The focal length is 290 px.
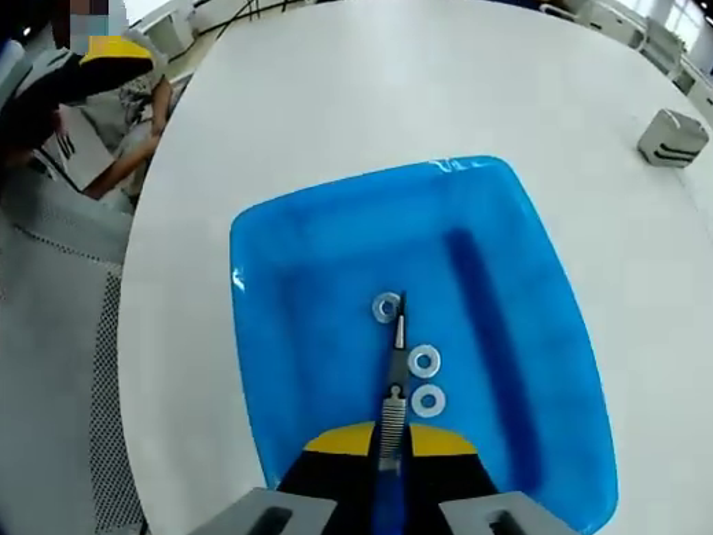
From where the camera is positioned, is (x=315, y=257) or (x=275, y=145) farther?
(x=275, y=145)

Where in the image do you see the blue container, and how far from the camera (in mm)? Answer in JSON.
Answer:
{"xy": [318, 249], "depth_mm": 142}

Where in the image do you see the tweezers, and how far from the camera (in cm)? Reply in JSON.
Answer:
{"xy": [393, 374], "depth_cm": 12.3}

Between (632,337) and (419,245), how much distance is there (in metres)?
0.15

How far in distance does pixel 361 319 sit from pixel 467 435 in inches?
3.02

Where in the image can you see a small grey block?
(673, 136)

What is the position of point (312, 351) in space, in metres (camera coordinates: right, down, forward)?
(-0.022, 0.041, 0.137)

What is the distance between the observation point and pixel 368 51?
0.26 metres

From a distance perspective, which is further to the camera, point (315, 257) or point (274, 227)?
point (315, 257)

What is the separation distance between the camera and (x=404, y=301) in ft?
0.46

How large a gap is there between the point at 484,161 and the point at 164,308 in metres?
0.20

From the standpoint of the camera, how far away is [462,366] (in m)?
0.12

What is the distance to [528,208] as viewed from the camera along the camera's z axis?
0.10m

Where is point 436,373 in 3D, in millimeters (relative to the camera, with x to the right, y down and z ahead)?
(37, 50, 126)

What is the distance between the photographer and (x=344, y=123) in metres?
0.20

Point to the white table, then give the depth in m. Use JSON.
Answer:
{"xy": [357, 84], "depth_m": 0.228}

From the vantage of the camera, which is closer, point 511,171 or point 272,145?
point 511,171

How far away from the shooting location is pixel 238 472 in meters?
0.12

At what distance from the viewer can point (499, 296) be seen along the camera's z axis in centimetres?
13.0

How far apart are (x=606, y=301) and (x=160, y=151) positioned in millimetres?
399

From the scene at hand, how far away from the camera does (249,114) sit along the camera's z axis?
0.751 ft
